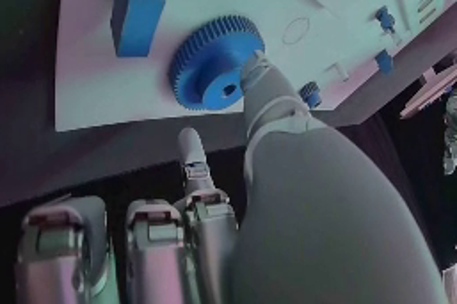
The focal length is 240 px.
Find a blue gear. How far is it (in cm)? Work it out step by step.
Location: (207, 66)
Edges: (192, 108), (236, 17)
Span in pixels = √((236 - 192)² + (108 - 17)²) = 101 px
Physical span ≈ 5.2 cm
Depth = focal length × physical span / span in pixels = 240 × 5.2 / 101 = 12.4 cm
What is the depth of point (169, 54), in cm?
11.9
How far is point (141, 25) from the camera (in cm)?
6.6
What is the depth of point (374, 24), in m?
0.20
